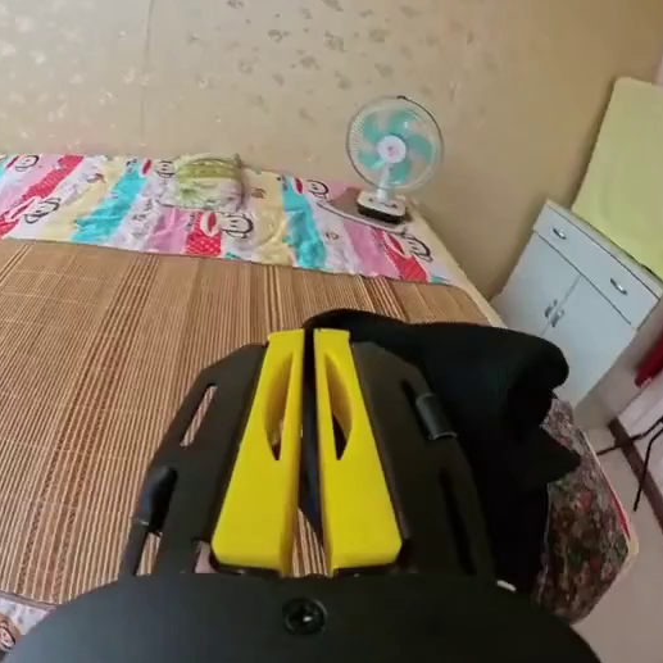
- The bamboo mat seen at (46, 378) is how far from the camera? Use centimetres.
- 53.0 centimetres
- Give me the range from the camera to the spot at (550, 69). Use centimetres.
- 131.9 centimetres
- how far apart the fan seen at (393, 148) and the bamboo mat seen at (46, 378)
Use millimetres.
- 1323 millimetres
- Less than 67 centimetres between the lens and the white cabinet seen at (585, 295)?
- No
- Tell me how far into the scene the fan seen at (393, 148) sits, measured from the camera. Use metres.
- 1.270 metres
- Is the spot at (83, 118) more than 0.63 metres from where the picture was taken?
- Yes
